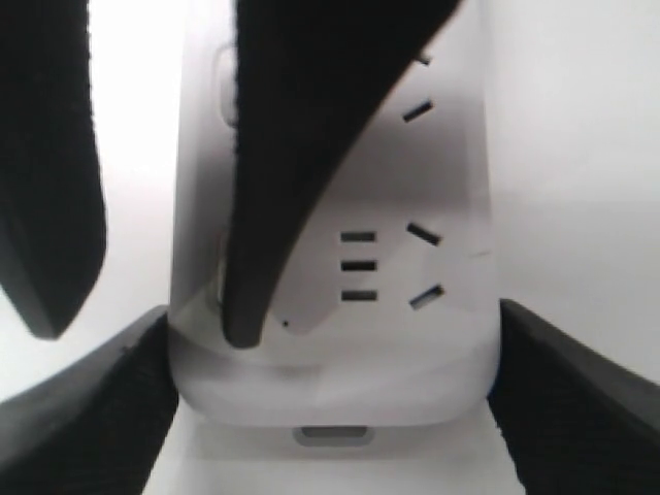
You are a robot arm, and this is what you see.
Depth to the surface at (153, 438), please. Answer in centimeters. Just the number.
10.1

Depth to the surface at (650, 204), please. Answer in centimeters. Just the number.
14.3

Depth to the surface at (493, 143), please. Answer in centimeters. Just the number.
14.6

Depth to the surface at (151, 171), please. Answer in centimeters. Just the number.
14.3

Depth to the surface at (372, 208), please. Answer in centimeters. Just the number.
11.1

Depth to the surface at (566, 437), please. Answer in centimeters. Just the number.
8.5

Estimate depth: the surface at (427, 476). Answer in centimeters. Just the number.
12.8

